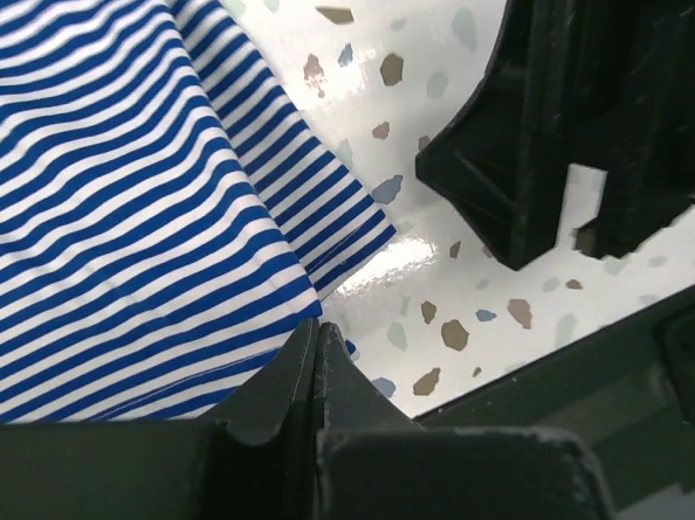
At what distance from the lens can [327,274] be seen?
23.4 centimetres

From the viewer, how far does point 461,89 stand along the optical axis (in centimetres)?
23.7

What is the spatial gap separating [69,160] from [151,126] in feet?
0.134

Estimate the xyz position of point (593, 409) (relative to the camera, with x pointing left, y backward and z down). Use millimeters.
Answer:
(-146, -270, 89)

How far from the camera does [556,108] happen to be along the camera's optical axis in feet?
0.394

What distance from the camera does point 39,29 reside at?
0.201m

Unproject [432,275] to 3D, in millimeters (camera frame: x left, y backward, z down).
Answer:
(-46, -248, 8)

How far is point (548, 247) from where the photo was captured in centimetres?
16.1

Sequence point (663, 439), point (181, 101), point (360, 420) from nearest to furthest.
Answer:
point (360, 420), point (181, 101), point (663, 439)

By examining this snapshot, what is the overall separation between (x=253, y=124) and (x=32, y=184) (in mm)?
106

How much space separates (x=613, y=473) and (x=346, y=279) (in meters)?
0.204

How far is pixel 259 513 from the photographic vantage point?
0.056 metres

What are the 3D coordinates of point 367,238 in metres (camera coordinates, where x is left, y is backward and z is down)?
(-0.010, -0.234, -0.011)

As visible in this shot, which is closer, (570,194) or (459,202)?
(459,202)

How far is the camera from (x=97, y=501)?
30 millimetres

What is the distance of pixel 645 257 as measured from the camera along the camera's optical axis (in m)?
0.267

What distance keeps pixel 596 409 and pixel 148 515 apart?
0.978ft

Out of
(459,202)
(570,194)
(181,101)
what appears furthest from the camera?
(570,194)

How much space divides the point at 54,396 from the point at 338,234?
6.30 inches

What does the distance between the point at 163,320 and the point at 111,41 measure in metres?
0.132

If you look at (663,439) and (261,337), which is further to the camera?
(663,439)

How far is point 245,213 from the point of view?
206 millimetres
